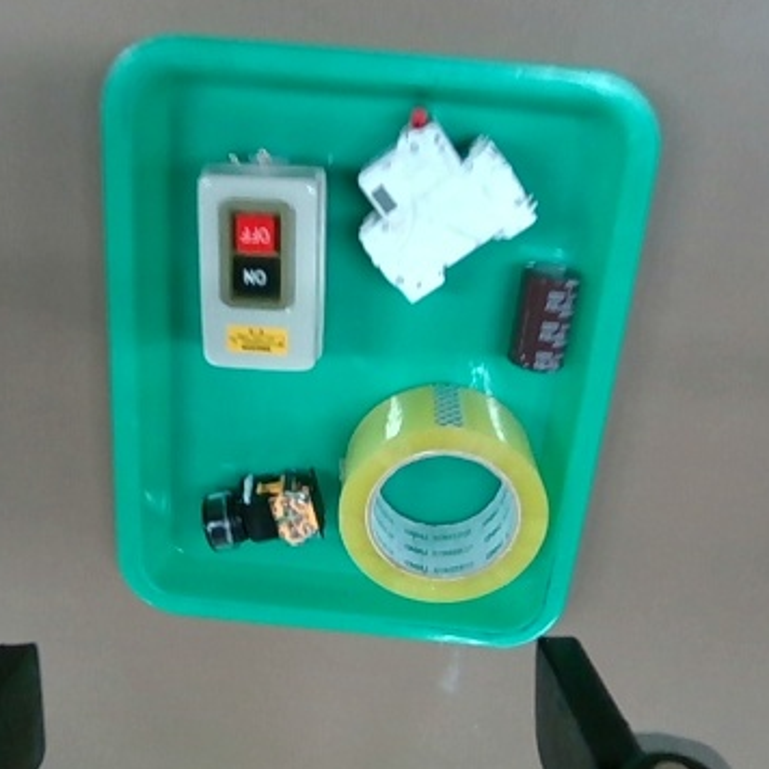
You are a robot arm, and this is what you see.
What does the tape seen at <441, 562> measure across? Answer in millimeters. 105 mm
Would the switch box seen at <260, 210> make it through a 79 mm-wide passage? yes
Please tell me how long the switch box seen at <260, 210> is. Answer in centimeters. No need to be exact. 10 cm
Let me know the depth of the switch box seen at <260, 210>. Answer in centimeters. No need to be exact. 39 cm
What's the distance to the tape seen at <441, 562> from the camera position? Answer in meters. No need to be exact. 0.47 m
